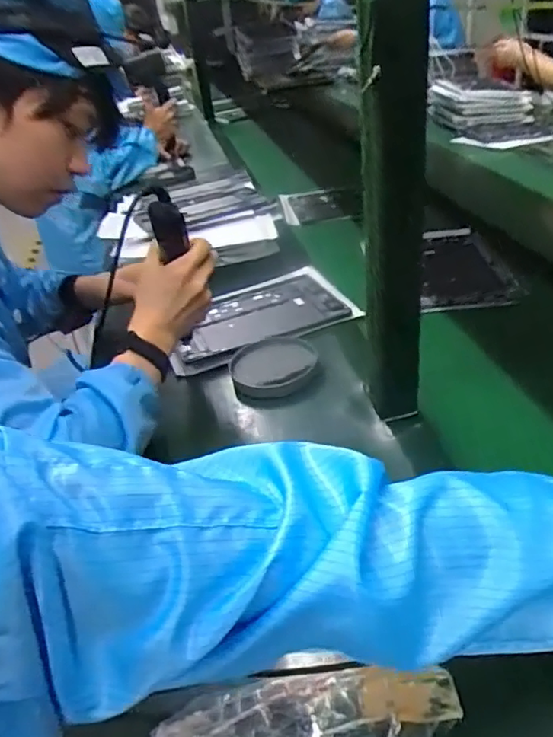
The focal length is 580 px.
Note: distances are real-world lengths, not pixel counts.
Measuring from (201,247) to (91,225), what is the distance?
1.128m

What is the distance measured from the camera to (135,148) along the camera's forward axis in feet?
5.753

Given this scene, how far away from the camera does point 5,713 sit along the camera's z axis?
230mm

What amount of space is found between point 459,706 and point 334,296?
61.6 cm

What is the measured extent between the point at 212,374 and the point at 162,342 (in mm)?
124

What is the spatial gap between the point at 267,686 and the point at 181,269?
45.0cm

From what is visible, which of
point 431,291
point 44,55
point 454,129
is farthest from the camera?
point 454,129

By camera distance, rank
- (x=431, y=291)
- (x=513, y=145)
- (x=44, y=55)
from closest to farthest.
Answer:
(x=44, y=55) → (x=431, y=291) → (x=513, y=145)

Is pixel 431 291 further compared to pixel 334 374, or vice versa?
pixel 431 291

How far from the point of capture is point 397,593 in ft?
0.936

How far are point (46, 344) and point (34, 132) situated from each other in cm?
43.5

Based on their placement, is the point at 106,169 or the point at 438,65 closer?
the point at 106,169

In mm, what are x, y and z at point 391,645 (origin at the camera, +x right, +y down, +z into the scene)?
(62, 150, 316)

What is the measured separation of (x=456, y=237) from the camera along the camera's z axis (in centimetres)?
109.4

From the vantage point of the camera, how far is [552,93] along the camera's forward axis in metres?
2.136

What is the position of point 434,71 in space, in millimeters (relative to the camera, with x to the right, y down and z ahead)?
(650, -1223, 2400)

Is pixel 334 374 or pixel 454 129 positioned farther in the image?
pixel 454 129

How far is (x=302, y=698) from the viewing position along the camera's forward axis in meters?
0.417

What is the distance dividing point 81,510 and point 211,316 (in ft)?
2.227

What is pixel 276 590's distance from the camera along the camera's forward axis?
0.275 meters

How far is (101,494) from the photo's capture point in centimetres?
26.3

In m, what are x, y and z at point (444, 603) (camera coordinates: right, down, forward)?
(0.090, 0.125, 0.312)

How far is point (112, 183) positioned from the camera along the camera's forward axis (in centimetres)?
175.5
